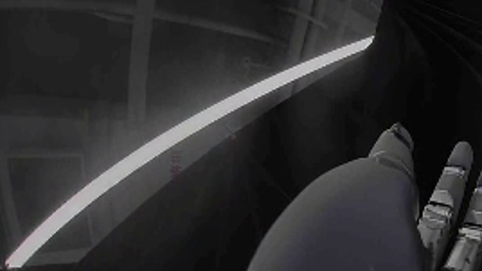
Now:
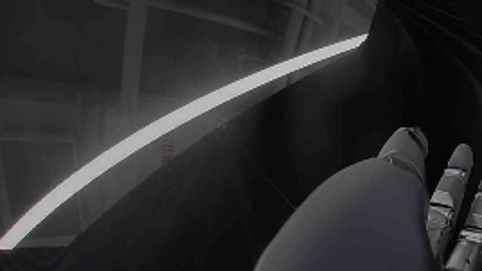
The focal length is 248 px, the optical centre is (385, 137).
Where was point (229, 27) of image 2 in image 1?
[233, 36]
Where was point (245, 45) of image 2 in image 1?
[250, 53]
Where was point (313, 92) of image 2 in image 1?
[321, 99]
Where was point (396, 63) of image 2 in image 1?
[403, 66]
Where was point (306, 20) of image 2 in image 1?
[311, 25]
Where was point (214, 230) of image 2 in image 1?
[225, 243]
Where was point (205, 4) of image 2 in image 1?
[209, 14]
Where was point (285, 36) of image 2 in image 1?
[289, 43]
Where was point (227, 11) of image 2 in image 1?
[231, 20]
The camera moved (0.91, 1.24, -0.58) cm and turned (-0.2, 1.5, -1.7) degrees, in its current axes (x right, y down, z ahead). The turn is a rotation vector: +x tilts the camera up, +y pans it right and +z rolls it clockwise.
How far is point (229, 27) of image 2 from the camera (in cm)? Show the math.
Match in image 1: (233, 36)
Lens distortion: too large to triangulate
Depth ≈ 186.1 cm
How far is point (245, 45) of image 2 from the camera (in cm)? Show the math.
Match in image 1: (250, 53)
Lens distortion: too large to triangulate
Depth ≈ 204.7 cm
